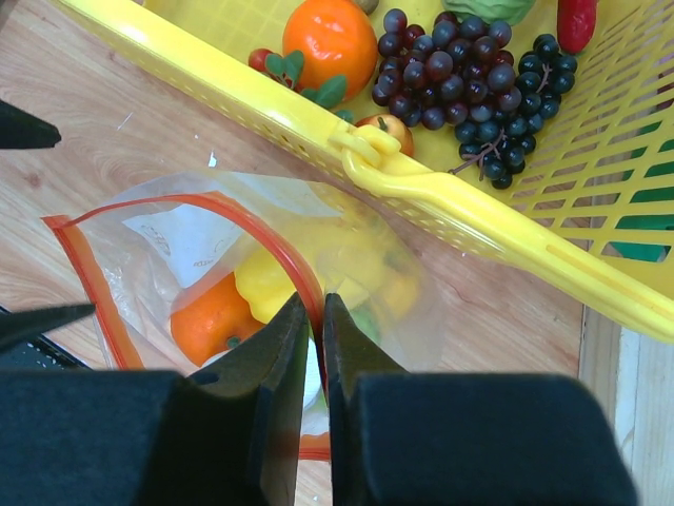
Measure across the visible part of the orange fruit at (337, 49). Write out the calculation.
Real size: about 7.9 cm
Edges: (283, 49), (377, 49)
Size in pixels = 377 - 283 = 94 px
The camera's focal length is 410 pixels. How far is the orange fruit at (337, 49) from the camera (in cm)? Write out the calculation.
Distance = focal length * real size / size in pixels = 410 * 7.9 / 94 = 34.5 cm
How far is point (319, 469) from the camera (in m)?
0.376
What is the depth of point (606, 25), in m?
0.361
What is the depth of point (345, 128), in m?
0.143
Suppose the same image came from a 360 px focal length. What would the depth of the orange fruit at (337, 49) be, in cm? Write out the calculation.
Distance = focal length * real size / size in pixels = 360 * 7.9 / 94 = 30.3 cm
